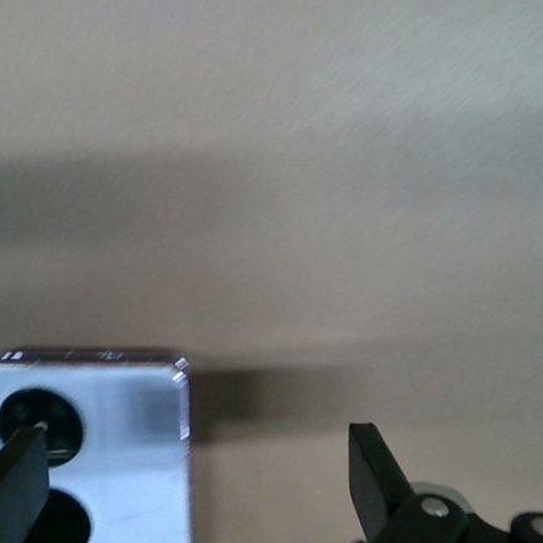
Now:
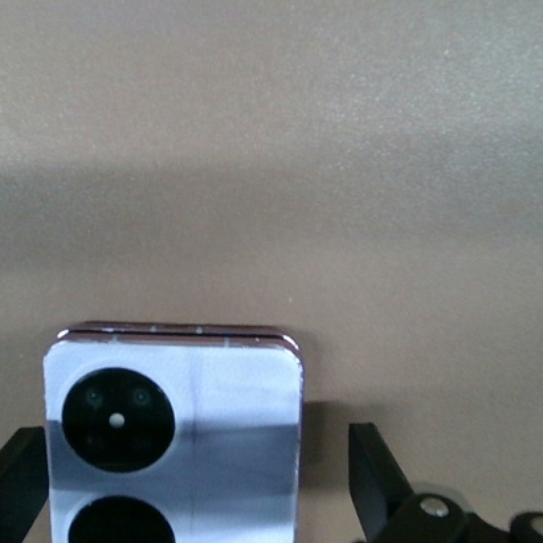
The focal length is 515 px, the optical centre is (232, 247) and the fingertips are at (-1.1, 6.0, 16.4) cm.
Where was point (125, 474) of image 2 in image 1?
[49, 469]
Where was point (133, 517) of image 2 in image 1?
[57, 502]
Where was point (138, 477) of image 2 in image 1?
[60, 470]
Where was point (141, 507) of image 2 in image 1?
[64, 494]
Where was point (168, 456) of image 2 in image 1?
[82, 453]
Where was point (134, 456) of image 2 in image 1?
[56, 454]
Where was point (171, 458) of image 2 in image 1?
[84, 455]
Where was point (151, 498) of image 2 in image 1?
[72, 487]
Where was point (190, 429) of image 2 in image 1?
[98, 432]
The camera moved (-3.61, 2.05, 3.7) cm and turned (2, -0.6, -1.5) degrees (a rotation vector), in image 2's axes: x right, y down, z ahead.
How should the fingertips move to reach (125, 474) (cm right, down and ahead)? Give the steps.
Match in image 1: (49, 469)
Lens distortion: small
Corrected for the turn = (49, 469) rotated by (-2, 0.6, 1.5) degrees = (46, 485)
Parallax in x = 46 - 125 = -79 px
Pixels from centre = 46 - 232 = -186 px
Depth = (focal length * move right - pixels from centre * move ahead) / parallax = (515 * (-3.61) - (-186) * 3.7) / (-79) = (-1859.15 - (-688.2)) / (-79) = -1170.95 / (-79) = 14.8 cm
Right of the camera = (x - centre x) * depth / focal length = (125 - 232) * 14.8 / 515 = -3.1 cm
Down from the camera = (y - centre y) * depth / focal length = (474 - 247) * 14.8 / 515 = 6.5 cm
Offset = (right, down, depth) - fingertips = (-3.1, 6.5, 14.8) - (-1.1, 6.0, 16.4) = (-2.0, 0.5, -1.6) cm
Between the fingers? maybe
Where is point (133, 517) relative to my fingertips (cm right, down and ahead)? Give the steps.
Match in image 1: (57, 502)
Lens distortion: small
Corrected for the turn = (57, 502) rotated by (-2, 0.6, 1.5) degrees = (53, 519)
Parallax in x = 53 - 133 = -80 px
Pixels from centre = 53 - 232 = -179 px
Depth = (focal length * move right - pixels from centre * move ahead) / parallax = (515 * (-3.61) - (-179) * 3.7) / (-80) = (-1859.15 - (-662.3)) / (-80) = -1196.85 / (-80) = 15.0 cm
Right of the camera = (x - centre x) * depth / focal length = (133 - 232) * 15.0 / 515 = -2.9 cm
Down from the camera = (y - centre y) * depth / focal length = (517 - 247) * 15.0 / 515 = 7.9 cm
Offset = (right, down, depth) - fingertips = (-2.9, 7.9, 15.0) - (-1.1, 6.0, 16.4) = (-1.8, 1.9, -1.4) cm
Between the fingers? maybe
